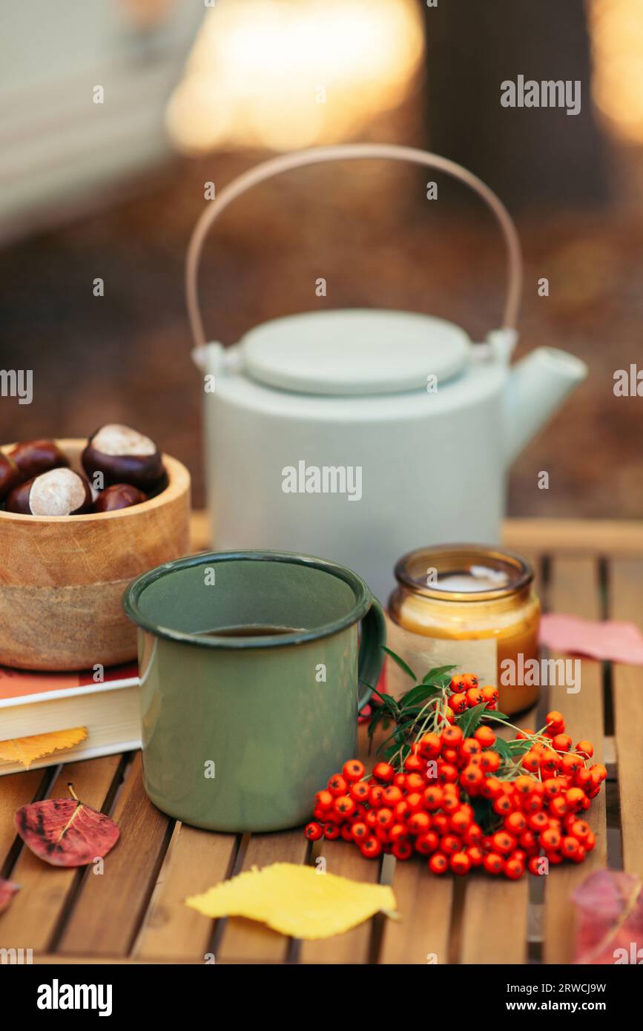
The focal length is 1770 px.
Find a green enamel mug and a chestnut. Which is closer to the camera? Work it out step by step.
Green enamel mug: pixel (251, 684), depth ≈ 63.0 cm
Chestnut: pixel (52, 495), depth ≈ 69.8 cm
Comparison: 63.0 < 69.8
Answer: green enamel mug
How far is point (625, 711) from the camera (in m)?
0.745
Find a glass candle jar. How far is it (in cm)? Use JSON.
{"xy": [469, 616], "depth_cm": 71.4}
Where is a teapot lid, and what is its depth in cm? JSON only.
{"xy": [354, 351], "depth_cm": 81.0}
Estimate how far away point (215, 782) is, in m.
0.646
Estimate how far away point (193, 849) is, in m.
0.649
